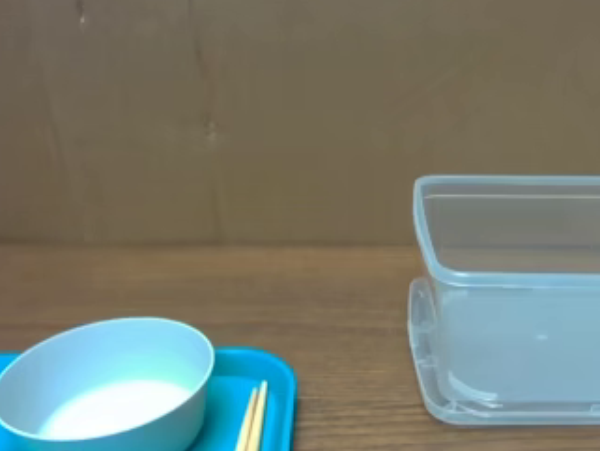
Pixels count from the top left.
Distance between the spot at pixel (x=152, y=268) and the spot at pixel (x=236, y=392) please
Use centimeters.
That's roughly 23.5 cm.
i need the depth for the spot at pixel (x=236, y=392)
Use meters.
I'd say 0.411 m.
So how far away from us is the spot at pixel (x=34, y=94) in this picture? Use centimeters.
Estimated at 62.0 cm.
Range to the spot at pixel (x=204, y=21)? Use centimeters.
The spot at pixel (x=204, y=21) sits about 57.0 cm away.
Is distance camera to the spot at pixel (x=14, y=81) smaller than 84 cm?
Yep
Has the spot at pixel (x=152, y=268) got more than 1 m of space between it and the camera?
Nope
